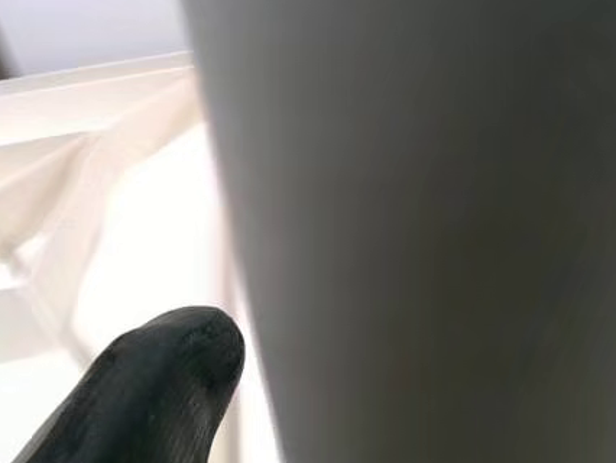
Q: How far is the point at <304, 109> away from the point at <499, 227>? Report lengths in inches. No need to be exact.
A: About 1 in, straight-line.
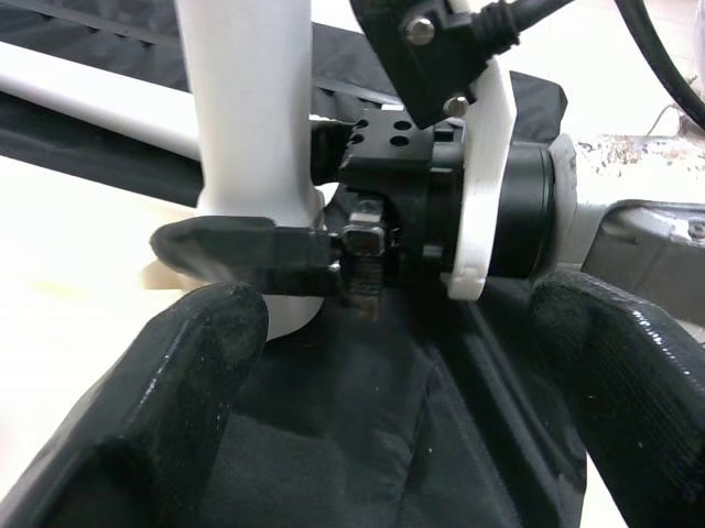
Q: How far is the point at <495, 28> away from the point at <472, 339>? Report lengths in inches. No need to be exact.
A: About 6 in, straight-line.
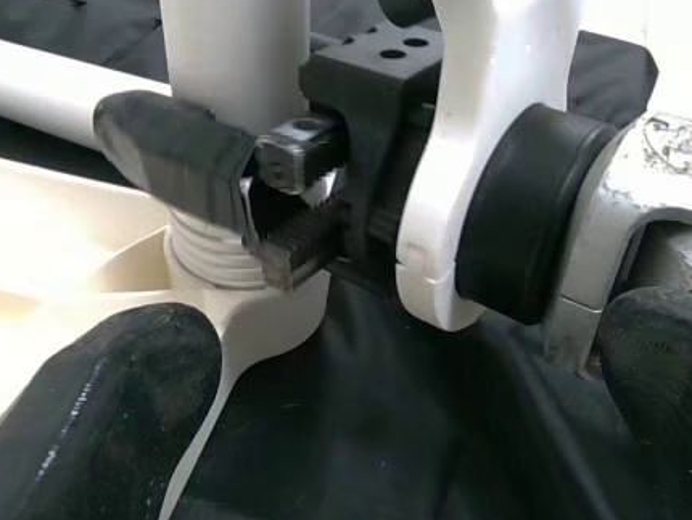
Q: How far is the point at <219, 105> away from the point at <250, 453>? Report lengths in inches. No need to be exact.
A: About 4 in, straight-line.
